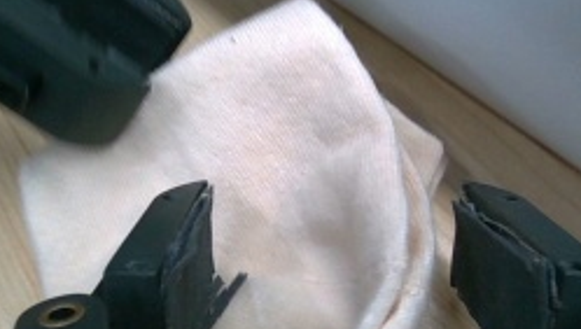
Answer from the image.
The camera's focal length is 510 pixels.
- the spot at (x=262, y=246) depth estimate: 9.4 cm
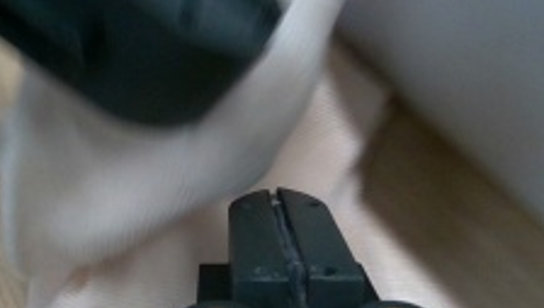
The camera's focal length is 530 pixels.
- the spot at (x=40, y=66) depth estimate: 6.9 cm
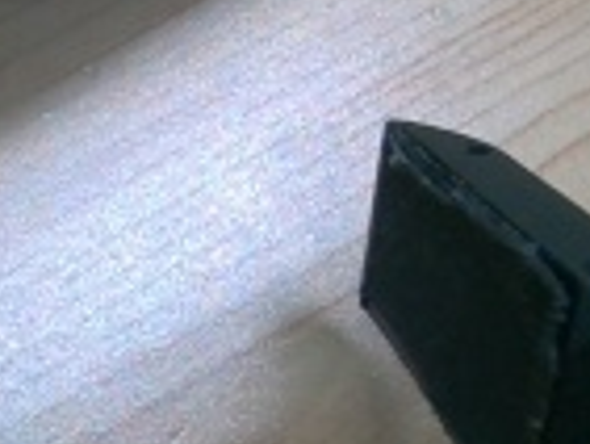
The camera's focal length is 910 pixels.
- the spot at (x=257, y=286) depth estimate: 11.7 cm
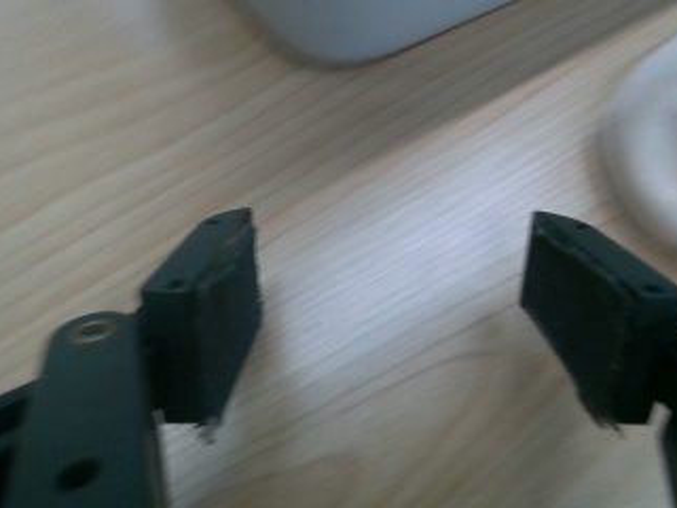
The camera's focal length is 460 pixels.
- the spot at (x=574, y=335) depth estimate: 8.1 cm
